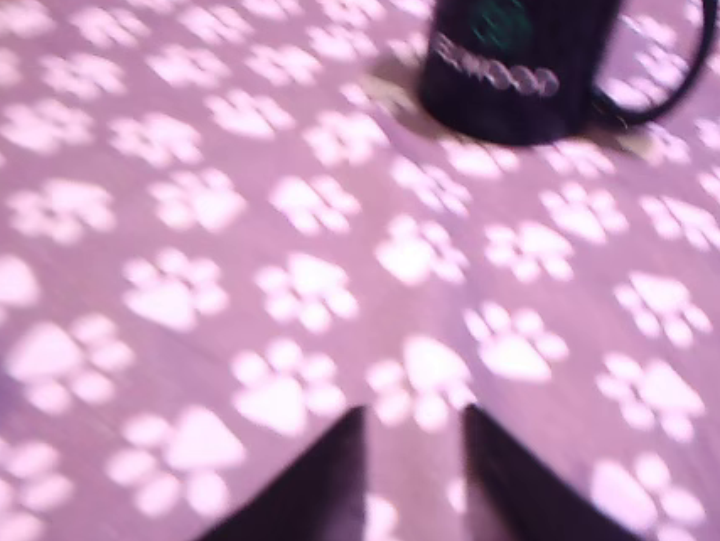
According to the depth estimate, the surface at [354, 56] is 36 cm from the camera.
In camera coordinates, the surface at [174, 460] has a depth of 20 cm.
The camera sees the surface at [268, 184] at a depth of 29 cm.
